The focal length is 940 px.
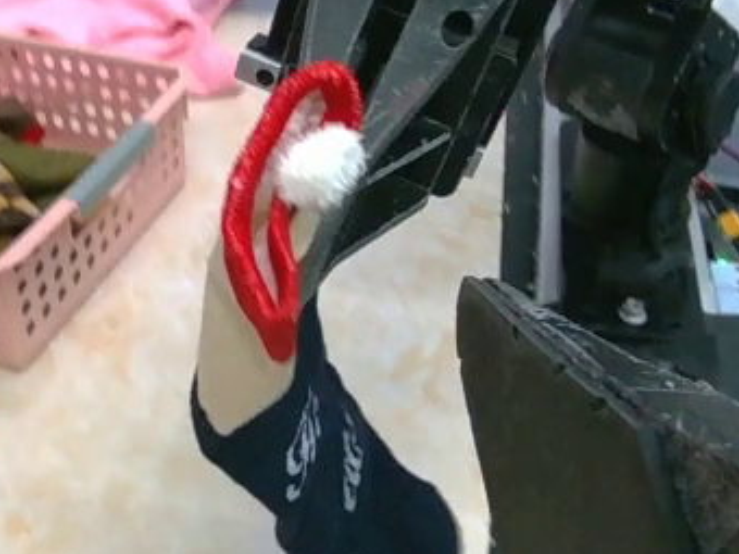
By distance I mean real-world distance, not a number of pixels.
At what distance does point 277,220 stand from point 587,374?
9.9 cm

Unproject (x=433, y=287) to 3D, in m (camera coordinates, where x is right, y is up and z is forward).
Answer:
(0.034, -0.005, 0.553)

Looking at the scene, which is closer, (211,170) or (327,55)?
(327,55)

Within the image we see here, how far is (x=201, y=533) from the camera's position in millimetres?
430

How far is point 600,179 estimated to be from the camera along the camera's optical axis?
538mm

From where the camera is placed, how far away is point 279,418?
22.6cm

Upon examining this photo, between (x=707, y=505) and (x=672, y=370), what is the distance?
0.430m

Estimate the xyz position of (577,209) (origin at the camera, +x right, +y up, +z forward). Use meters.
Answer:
(0.114, 0.039, 0.561)

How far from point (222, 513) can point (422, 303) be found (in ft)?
0.565

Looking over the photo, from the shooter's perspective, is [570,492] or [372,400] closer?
[570,492]

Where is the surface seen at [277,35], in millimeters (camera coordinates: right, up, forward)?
(-28, 74, 286)

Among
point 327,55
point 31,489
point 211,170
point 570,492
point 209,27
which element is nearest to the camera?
point 570,492

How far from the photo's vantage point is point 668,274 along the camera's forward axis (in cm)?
54.5

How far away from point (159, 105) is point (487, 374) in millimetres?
435

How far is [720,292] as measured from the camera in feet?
1.820

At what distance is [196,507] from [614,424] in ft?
1.189

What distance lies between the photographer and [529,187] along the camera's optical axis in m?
0.626

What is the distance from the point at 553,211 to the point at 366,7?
0.389 m

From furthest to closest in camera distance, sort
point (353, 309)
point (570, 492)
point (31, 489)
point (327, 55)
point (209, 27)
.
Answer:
point (209, 27), point (353, 309), point (31, 489), point (327, 55), point (570, 492)

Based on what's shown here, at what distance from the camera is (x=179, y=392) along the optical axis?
0.489m

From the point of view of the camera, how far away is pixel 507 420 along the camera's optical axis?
0.441ft

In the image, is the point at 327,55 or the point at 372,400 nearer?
the point at 327,55

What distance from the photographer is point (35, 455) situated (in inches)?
17.85
